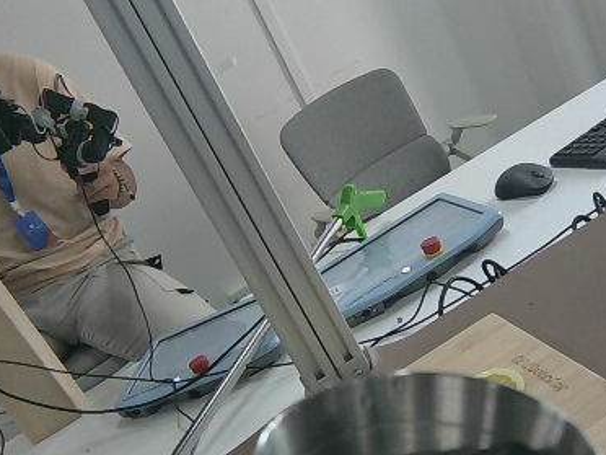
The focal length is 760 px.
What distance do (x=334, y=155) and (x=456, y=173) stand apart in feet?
2.683

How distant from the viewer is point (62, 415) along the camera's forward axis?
4.164 ft

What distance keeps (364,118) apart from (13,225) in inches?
41.67

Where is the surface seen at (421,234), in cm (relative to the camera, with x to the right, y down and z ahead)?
(18.7, 1.0, 118.8)

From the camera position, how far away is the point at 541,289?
710 mm

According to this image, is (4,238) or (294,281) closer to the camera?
(294,281)

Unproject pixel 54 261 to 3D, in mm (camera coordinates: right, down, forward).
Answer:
(-533, 75, 1671)

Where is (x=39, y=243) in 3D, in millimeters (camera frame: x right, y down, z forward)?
(-559, 37, 1661)

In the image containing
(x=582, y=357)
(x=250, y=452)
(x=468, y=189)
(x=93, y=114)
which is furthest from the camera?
(x=468, y=189)

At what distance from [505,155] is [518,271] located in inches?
27.38

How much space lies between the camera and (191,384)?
3.638ft

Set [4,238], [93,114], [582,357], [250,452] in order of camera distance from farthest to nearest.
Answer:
1. [4,238]
2. [93,114]
3. [250,452]
4. [582,357]

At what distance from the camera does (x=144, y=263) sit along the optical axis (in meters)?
1.660

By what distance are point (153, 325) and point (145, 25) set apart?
38.46 inches

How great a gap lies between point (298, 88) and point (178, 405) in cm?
168.5

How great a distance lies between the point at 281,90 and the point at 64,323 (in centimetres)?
126.8

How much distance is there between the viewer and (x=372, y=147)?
2288 millimetres

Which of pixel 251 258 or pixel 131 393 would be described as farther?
pixel 131 393

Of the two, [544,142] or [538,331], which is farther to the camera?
[544,142]

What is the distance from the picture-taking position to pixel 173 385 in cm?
113.0

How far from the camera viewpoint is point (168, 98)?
628mm

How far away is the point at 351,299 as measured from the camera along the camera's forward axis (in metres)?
1.098

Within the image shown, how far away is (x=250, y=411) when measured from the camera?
99.7cm
